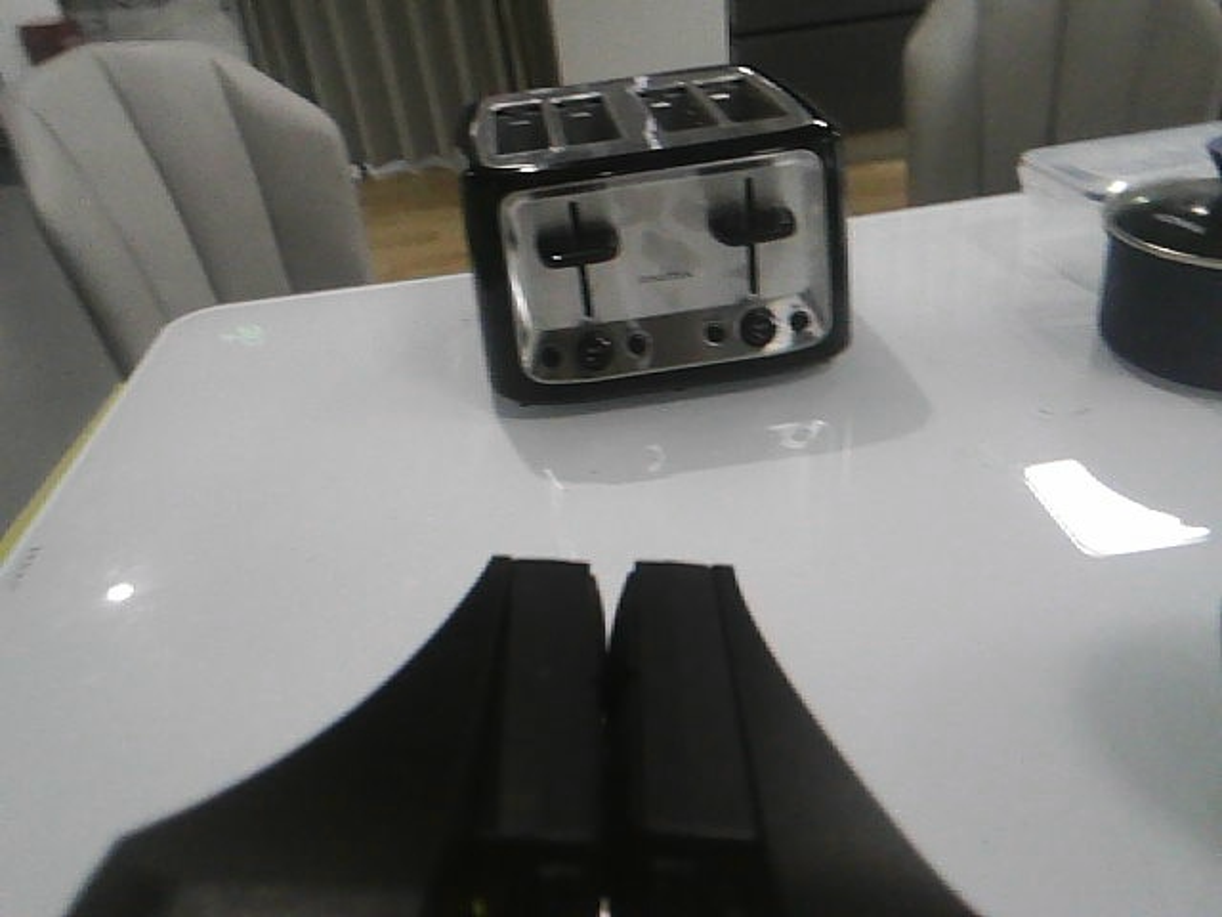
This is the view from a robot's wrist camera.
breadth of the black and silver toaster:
25 cm
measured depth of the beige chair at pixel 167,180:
151 cm
